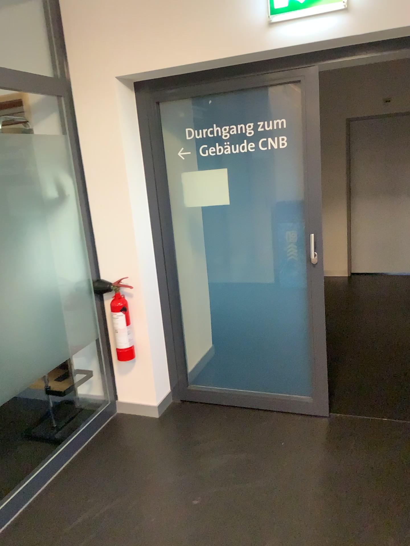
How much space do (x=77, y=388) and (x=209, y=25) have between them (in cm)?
239

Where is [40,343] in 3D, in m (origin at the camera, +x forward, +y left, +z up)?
(2.34, 0.84, -0.39)

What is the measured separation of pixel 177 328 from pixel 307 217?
1.12m

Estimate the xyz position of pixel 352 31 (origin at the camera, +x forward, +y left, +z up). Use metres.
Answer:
(2.04, -0.66, 1.05)

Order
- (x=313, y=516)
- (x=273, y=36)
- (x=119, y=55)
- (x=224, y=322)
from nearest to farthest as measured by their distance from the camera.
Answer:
1. (x=313, y=516)
2. (x=273, y=36)
3. (x=119, y=55)
4. (x=224, y=322)

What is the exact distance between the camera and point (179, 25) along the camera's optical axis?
90.4 inches

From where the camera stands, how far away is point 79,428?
2.73 m

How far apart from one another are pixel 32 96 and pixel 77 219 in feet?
2.67

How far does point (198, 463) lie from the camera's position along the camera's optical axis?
2439 millimetres

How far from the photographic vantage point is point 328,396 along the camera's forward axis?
3025 millimetres

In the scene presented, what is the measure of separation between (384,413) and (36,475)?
202 centimetres

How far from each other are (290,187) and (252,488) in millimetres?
1568

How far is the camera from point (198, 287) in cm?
351

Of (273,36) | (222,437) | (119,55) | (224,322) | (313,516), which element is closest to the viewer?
(313,516)

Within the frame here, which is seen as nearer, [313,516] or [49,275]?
[313,516]

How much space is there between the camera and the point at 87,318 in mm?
2936

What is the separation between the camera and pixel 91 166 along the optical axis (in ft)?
8.69

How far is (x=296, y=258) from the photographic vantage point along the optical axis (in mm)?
2607

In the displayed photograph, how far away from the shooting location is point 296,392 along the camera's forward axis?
2912 millimetres

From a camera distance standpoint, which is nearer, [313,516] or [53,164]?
[313,516]

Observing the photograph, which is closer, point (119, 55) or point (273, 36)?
point (273, 36)

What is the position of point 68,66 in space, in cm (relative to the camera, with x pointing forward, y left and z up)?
(256, 76, 113)

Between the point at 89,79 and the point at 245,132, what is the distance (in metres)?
0.91
